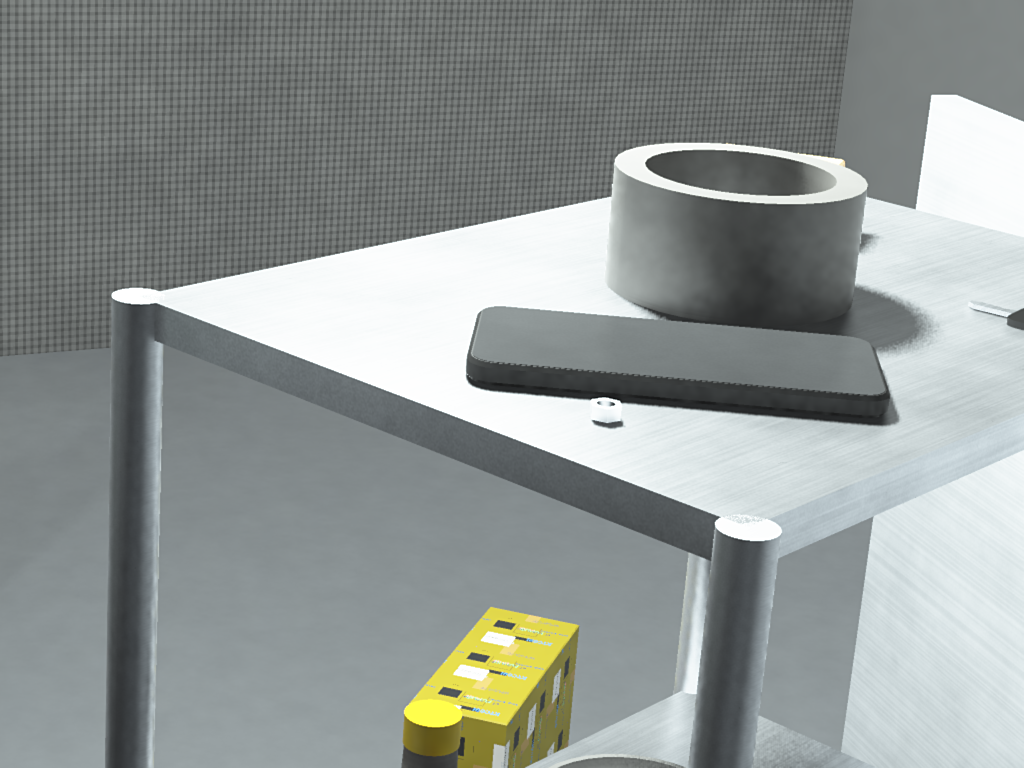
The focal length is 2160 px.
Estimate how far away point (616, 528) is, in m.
3.957
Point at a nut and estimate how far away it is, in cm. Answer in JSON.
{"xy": [605, 410], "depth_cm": 70.5}
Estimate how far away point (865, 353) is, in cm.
77.3
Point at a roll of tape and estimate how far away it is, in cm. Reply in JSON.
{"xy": [734, 234], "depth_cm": 81.2}
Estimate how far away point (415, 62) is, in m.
4.832
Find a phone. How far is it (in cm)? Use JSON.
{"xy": [677, 361], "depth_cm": 74.8}
